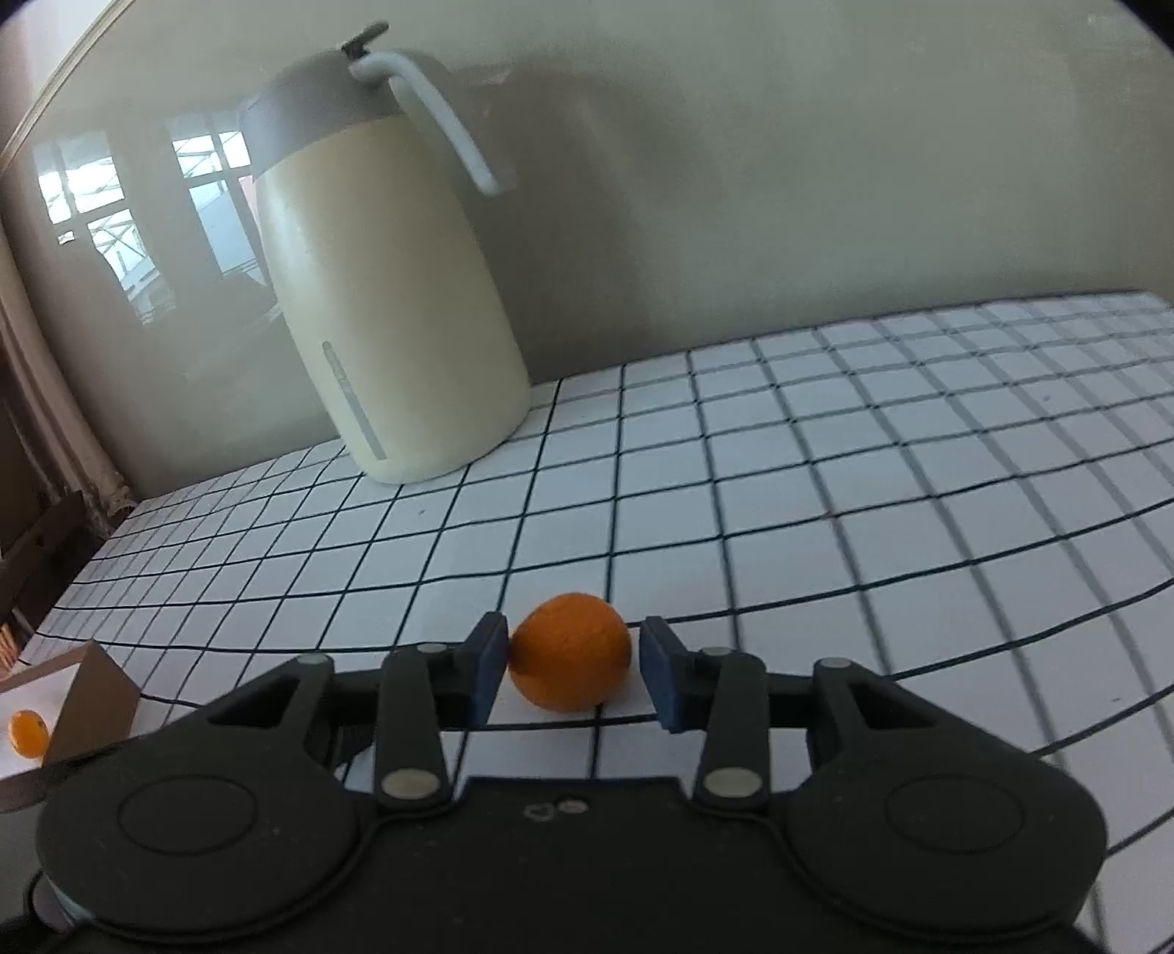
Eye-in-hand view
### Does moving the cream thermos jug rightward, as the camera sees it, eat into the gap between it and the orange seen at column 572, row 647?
yes

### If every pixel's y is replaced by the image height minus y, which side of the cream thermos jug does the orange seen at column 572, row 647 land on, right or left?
right

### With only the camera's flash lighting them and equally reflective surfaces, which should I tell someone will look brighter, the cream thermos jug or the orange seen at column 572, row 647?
the orange

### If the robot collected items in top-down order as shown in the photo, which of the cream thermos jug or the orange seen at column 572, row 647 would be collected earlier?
the cream thermos jug

